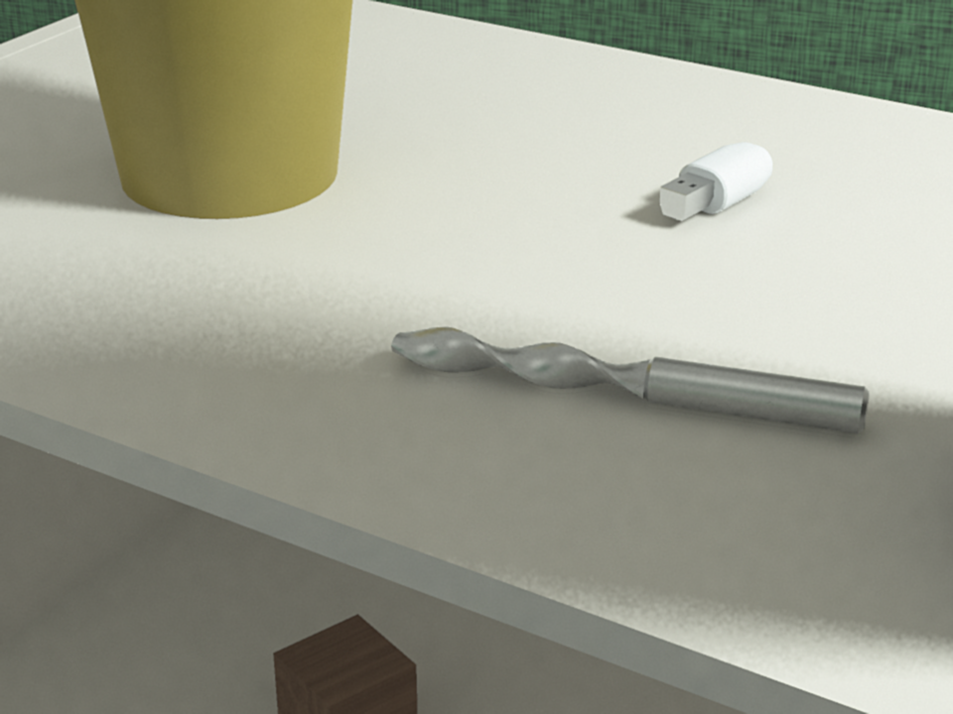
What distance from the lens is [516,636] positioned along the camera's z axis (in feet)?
2.00

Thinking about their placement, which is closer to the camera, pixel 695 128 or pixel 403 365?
pixel 403 365

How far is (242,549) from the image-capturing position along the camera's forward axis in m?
0.65

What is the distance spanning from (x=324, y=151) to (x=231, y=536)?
0.26m

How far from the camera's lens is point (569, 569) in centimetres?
30.6

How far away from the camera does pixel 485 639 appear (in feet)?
1.99

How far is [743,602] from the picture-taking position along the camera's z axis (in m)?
0.30

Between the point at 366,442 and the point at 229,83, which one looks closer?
the point at 366,442

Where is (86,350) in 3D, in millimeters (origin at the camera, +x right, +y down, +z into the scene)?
(-84, -1, 375)

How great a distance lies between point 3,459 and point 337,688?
0.464 ft

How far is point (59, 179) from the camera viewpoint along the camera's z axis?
1.491 ft

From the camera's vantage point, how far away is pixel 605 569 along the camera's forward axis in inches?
12.04

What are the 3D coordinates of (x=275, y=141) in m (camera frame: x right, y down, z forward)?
(-0.049, -0.053, 0.425)

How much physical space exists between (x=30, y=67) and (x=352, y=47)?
9.8 centimetres

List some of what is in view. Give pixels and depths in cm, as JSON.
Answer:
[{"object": "plug", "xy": [716, 180], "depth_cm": 42.9}]

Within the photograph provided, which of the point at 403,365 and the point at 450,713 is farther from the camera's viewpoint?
the point at 450,713

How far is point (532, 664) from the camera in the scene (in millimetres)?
595
